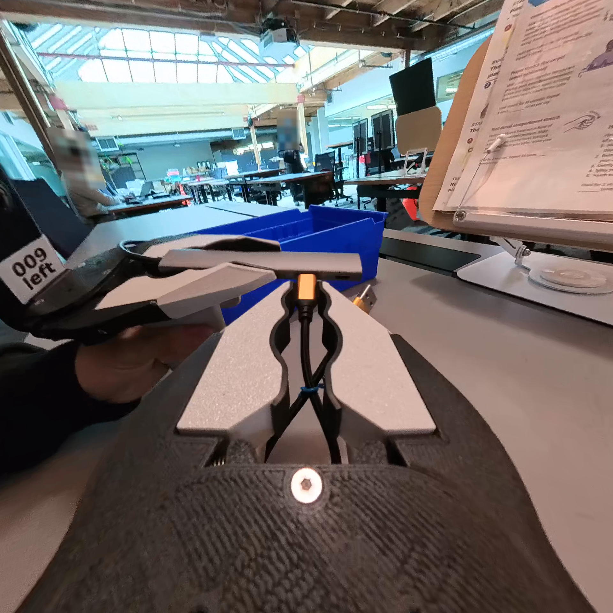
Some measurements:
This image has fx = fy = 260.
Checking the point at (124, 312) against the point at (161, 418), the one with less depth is the point at (161, 418).
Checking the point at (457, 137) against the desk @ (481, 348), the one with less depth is the desk @ (481, 348).
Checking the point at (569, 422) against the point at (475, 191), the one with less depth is the point at (569, 422).
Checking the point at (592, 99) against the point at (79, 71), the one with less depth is the point at (592, 99).
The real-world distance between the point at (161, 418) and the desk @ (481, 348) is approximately 29 cm.
